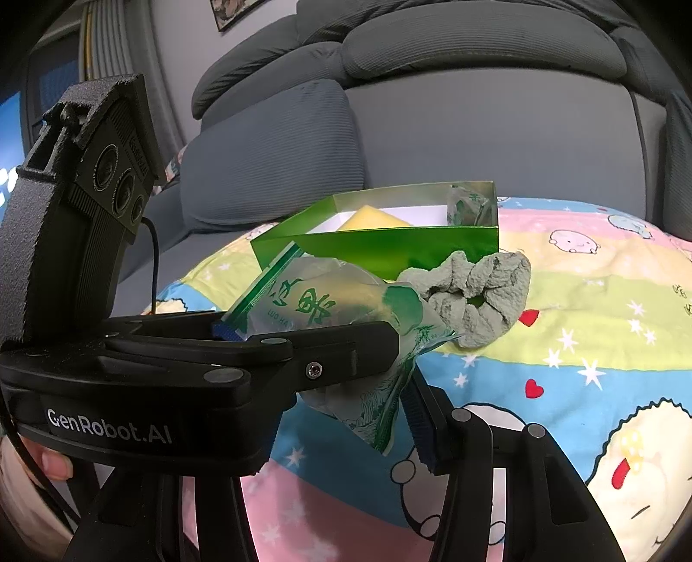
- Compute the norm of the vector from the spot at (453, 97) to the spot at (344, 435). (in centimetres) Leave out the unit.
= 60.0
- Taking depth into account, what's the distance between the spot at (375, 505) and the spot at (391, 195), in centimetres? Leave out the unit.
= 36.6
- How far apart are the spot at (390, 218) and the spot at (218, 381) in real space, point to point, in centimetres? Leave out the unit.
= 24.2
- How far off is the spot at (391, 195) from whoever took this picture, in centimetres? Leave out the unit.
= 36.4
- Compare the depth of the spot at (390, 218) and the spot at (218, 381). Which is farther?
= spot at (390, 218)
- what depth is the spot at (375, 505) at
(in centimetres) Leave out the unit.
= 10.3
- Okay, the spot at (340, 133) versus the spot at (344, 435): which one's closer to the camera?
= spot at (344, 435)
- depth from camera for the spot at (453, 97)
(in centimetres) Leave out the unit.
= 40.1
